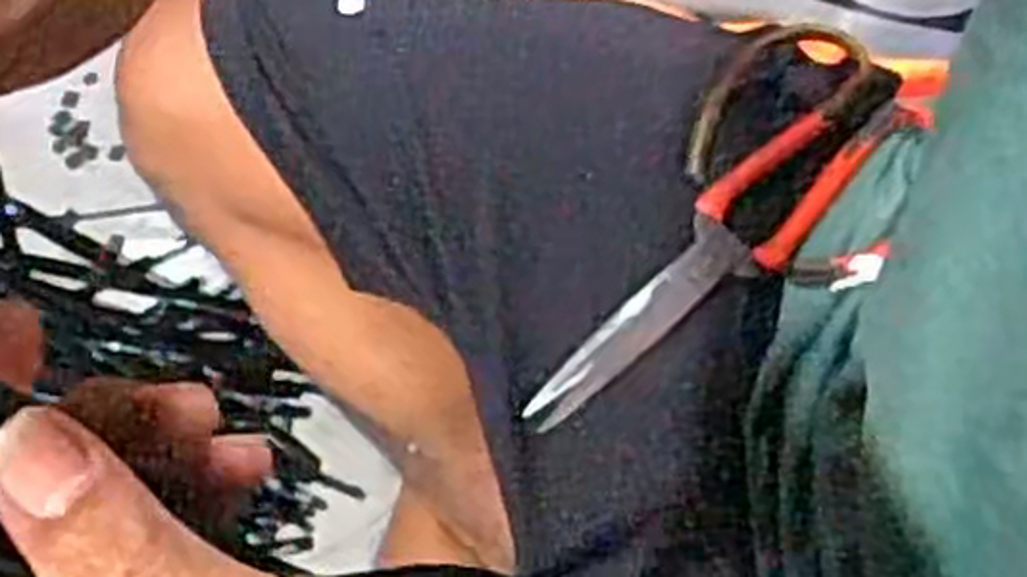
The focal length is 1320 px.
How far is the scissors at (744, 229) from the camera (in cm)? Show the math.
Opposite edges: (770, 23), (559, 430)
Real size across the view ≈ 19.4 cm
Apparent size = √((770 - 559)² + (430 - 23)²) = 458 px
Depth = focal length × real size / apparent size = 1320 × 19.4 / 458 = 55.9 cm
